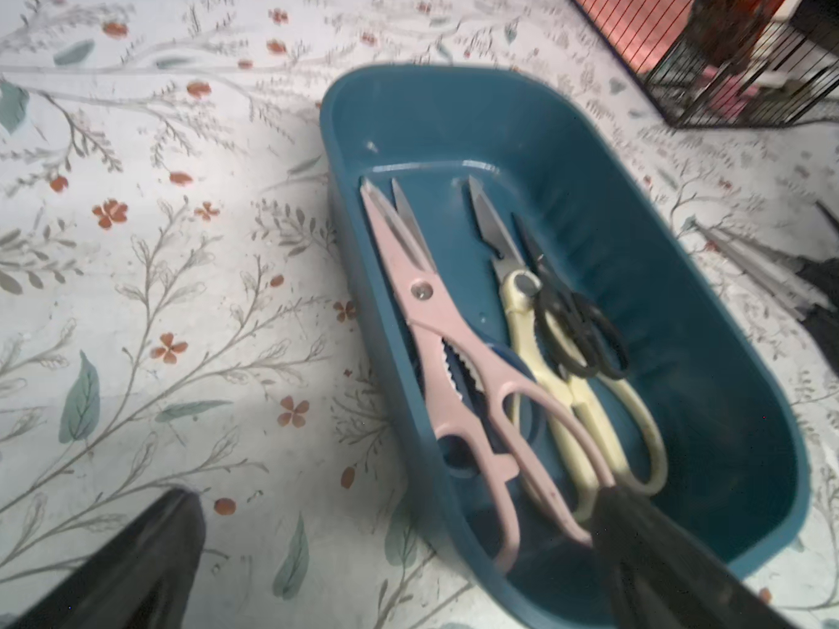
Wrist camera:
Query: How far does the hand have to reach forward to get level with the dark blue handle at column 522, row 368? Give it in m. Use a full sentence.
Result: In the gripper's forward direction, the gap from the tips to the dark blue handle at column 522, row 368 measures 0.104 meters.
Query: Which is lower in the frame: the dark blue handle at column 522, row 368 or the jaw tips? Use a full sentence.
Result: The jaw tips are lower in the frame.
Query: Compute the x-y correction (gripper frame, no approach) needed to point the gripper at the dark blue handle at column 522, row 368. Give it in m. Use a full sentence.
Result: The gripper should go 0.066 meters to the right and 0.047 meters down.
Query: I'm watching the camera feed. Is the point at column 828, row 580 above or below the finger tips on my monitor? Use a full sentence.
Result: In the picture, the point at column 828, row 580 is below the finger tips.
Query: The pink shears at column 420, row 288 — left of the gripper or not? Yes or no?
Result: no
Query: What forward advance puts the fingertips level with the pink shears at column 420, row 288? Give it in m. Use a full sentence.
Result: The along-axis distance from the fingertips to the pink shears at column 420, row 288 works out to 0.129 meters.
